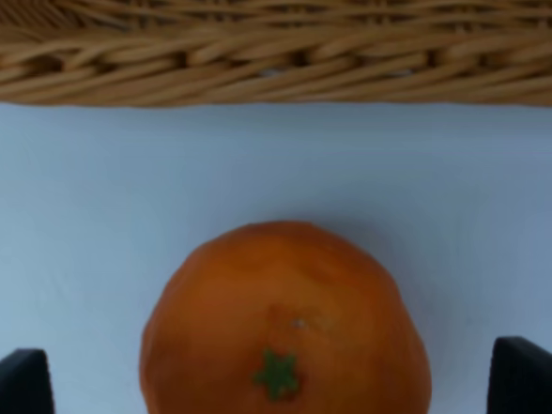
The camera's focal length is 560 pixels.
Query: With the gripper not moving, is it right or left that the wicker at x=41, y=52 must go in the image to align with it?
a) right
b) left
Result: a
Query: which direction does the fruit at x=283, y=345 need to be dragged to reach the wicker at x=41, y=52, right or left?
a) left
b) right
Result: a
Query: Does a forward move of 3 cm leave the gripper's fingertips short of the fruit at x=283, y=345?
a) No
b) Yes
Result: a
